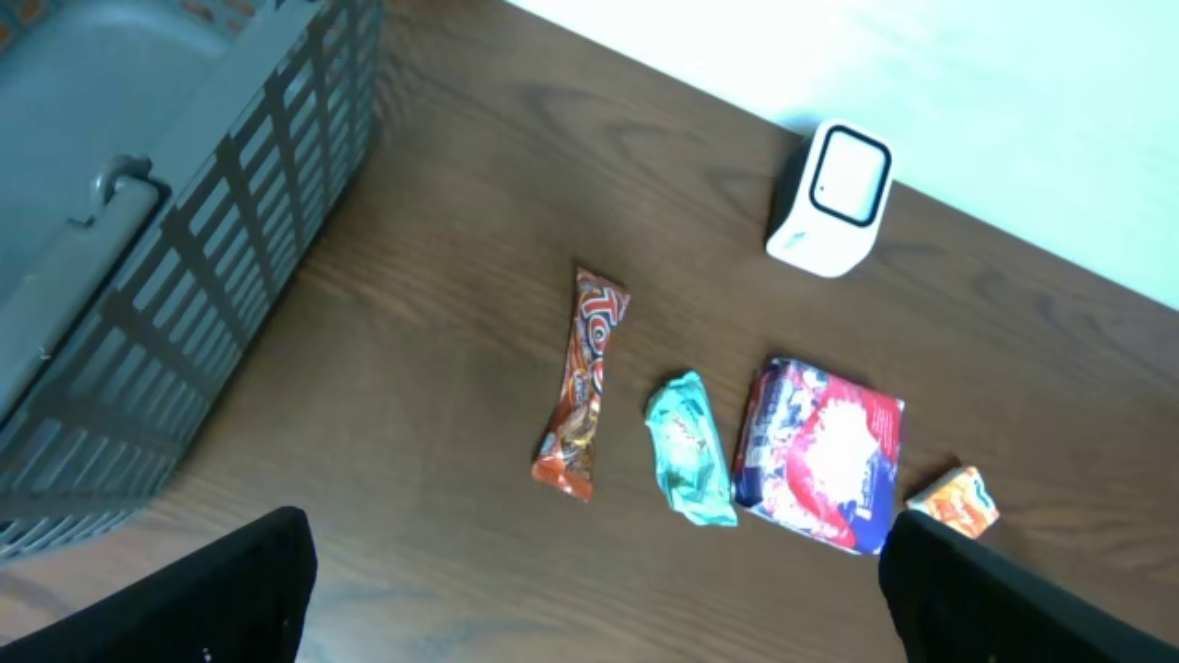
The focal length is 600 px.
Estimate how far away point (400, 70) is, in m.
0.530
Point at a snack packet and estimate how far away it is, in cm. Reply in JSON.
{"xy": [689, 453], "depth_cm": 46.4}
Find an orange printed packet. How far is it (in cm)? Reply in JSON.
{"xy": [562, 466], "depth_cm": 44.4}
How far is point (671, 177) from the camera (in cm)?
57.7
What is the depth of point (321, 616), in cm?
38.5
